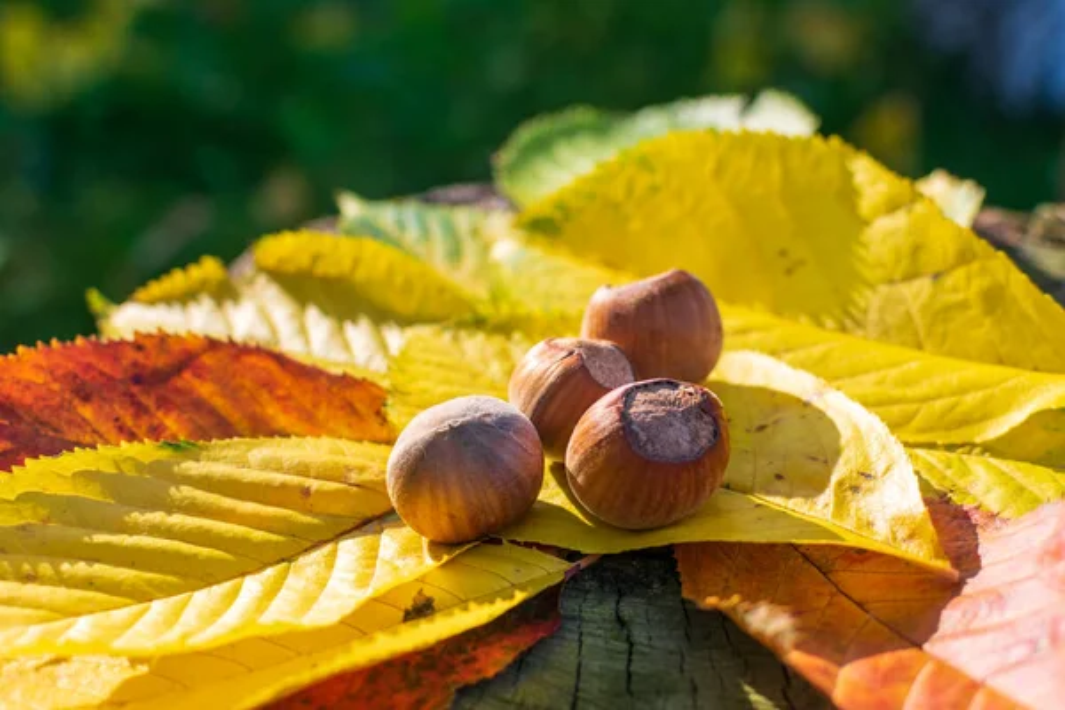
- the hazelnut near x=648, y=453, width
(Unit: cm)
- 1.9 cm.
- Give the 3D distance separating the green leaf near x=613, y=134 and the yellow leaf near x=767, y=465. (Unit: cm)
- 12.4 cm.
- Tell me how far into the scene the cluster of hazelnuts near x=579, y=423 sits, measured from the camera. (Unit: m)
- 0.207 m.
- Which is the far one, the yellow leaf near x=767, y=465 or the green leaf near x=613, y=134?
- The green leaf.
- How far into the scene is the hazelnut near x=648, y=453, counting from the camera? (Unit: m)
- 0.200 m.
